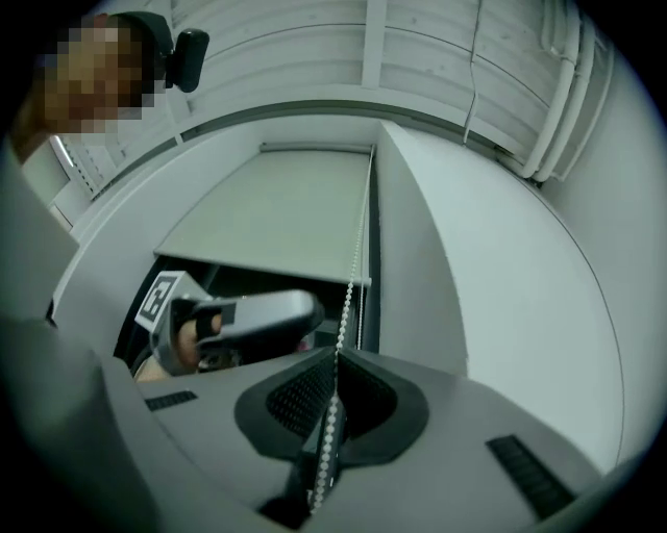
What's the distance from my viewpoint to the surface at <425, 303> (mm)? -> about 150mm
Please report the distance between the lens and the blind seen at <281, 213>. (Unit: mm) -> about 491mm
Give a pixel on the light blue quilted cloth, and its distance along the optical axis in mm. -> This image doesn't seem to have a light blue quilted cloth in it.
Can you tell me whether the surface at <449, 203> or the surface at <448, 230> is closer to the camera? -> the surface at <448, 230>
